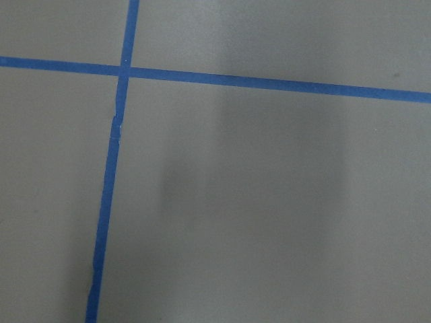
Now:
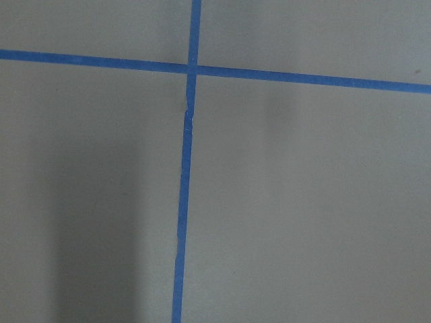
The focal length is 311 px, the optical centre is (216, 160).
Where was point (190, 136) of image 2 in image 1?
[117, 146]
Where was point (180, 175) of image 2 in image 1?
[102, 192]
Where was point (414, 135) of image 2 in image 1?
[396, 152]
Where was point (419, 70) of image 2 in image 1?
[399, 74]
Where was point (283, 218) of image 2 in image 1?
[226, 250]
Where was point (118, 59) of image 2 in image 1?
[44, 60]
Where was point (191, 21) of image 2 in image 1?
[127, 20]
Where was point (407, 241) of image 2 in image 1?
[393, 291]
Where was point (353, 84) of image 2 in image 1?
[315, 89]
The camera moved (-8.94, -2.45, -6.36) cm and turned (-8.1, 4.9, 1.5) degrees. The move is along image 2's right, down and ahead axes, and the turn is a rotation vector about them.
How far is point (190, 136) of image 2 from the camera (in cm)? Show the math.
Match in image 1: (117, 146)
Lens distortion: small
Corrected for the turn = (117, 146) rotated by (8.1, -4.9, -1.5) degrees = (84, 103)
Shift in x = 84 − 190 = -106 px
Pixels from centre = 84 − 216 = -132 px
Depth = (focal length × move right − pixels from centre × move ahead) / shift = (311 × (-8.94) − (-132) × (-6.36)) / (-106) = (-2780.34 − 839.52) / (-106) = -3619.86 / (-106) = 34.1 cm
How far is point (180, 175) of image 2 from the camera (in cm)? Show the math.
Match in image 1: (102, 192)
Lens distortion: small
Corrected for the turn = (102, 192) rotated by (8.1, -4.9, -1.5) degrees = (72, 152)
Shift in x = 72 − 180 = -108 px
Pixels from centre = 72 − 216 = -144 px
Depth = (focal length × move right − pixels from centre × move ahead) / shift = (311 × (-8.94) − (-144) × (-6.36)) / (-108) = (-2780.34 − 915.84) / (-108) = -3696.18 / (-108) = 34.2 cm
